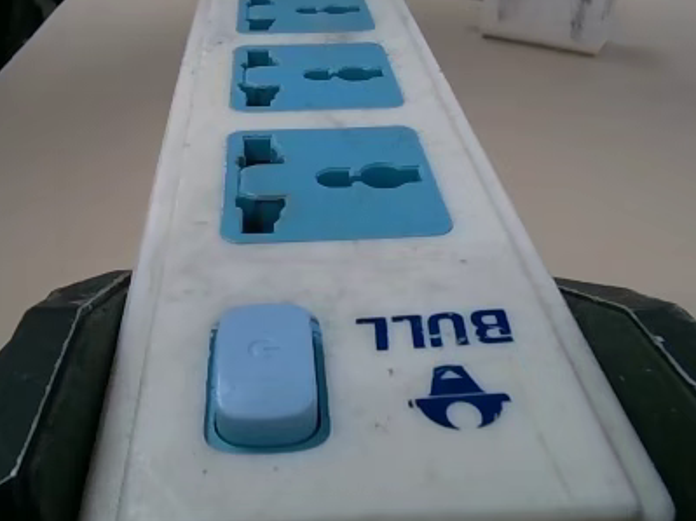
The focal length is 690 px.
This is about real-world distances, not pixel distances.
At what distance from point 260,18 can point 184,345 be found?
0.114m

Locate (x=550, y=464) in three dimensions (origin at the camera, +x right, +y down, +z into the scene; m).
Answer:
(0.019, 0.019, 0.067)

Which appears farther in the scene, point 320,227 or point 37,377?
point 320,227

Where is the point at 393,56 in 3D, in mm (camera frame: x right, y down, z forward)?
(10, -44, 148)

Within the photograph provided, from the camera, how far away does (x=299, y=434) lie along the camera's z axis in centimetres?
6.8

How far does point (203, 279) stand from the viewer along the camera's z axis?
86mm

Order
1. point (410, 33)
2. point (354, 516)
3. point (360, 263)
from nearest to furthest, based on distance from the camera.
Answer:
point (354, 516) < point (360, 263) < point (410, 33)

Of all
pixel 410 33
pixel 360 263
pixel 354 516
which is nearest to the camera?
pixel 354 516

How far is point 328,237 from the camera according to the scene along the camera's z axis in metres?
0.094

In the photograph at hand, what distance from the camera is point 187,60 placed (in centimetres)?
15.0

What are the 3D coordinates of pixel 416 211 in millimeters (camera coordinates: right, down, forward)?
(10, -7, 100)

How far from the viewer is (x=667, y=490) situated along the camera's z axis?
0.216 feet

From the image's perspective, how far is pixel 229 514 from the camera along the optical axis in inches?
2.45

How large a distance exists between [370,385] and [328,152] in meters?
0.052

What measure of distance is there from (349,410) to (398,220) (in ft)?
0.115

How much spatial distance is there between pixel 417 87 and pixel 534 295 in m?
0.066

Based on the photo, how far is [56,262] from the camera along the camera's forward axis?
0.521 ft

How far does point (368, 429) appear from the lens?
6.9 cm

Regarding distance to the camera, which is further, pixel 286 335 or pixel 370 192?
pixel 370 192

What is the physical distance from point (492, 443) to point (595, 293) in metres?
0.027

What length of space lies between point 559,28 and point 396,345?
0.231m

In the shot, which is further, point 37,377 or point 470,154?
point 470,154

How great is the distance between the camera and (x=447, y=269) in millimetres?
88
